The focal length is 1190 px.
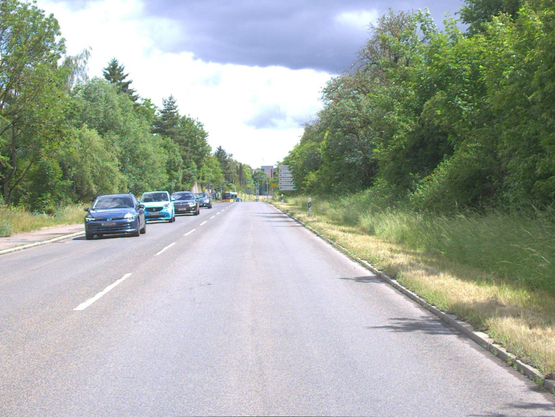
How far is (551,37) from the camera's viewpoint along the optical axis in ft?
80.3

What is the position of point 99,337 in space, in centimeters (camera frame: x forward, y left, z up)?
(1214, 182, -131)

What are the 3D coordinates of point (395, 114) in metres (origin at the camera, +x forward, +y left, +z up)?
(53.83, -5.34, 4.23)

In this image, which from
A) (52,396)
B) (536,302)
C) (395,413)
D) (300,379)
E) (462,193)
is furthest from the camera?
(462,193)

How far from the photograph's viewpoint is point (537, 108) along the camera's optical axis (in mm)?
30207

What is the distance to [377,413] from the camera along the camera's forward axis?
825 centimetres

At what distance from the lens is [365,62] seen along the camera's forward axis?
66.7 meters

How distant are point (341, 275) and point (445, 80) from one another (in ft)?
68.0

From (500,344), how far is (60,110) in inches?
1946

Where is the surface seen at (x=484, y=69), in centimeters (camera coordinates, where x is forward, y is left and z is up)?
(4038, -702, 468)

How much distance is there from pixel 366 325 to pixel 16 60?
1955 inches

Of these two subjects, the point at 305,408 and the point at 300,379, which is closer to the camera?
the point at 305,408

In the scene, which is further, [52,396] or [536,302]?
[536,302]

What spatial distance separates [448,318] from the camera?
13927 mm

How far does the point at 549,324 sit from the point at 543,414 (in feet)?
12.9

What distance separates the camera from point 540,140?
98.5ft

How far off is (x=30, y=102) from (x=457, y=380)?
51.3m

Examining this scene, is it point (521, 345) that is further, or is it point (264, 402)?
point (521, 345)

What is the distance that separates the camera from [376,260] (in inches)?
933

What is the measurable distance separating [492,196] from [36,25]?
29.0 m

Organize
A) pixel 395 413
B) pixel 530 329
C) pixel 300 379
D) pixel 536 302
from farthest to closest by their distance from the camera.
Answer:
pixel 536 302
pixel 530 329
pixel 300 379
pixel 395 413

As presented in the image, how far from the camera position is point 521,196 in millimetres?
30758

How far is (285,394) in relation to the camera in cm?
893
